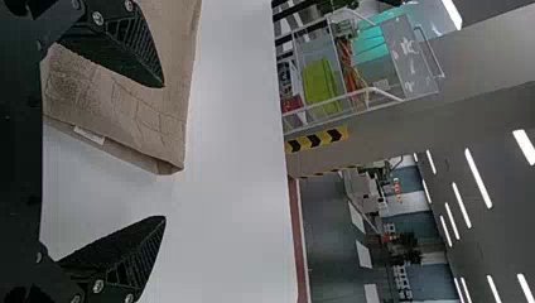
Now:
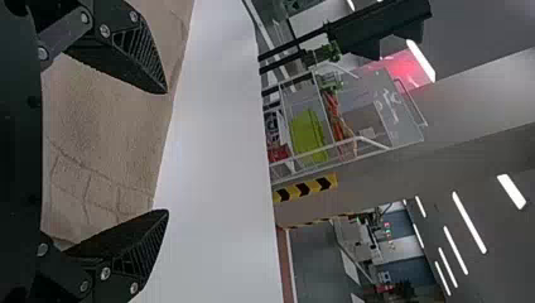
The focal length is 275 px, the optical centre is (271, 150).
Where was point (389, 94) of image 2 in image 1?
[407, 43]
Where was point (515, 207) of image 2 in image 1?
[527, 163]
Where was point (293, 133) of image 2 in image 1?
[305, 83]
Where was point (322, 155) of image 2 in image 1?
[334, 106]
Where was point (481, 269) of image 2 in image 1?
[485, 224]
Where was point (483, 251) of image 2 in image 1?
[489, 207]
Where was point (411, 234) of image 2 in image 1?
[420, 189]
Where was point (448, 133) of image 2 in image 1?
[465, 85]
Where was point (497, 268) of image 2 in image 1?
[500, 221]
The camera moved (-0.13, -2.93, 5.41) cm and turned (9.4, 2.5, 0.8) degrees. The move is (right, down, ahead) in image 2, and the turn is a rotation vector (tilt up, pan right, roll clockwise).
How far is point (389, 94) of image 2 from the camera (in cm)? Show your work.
Match in image 1: (407, 43)
Lens distortion: small
Corrected for the turn = (407, 43) rotated by (-9.4, -2.5, -0.8) degrees = (385, 92)
Disparity in x = 385 - 389 = -4 px, too small to triangulate
Depth ~ 201.2 cm
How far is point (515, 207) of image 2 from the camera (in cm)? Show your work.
Match in image 1: (527, 163)
Lens distortion: small
Corrected for the turn = (527, 163) rotated by (-9.4, -2.5, -0.8) degrees = (511, 204)
Disparity in x = 511 - 515 = -4 px, too small to triangulate
Depth ~ 354.9 cm
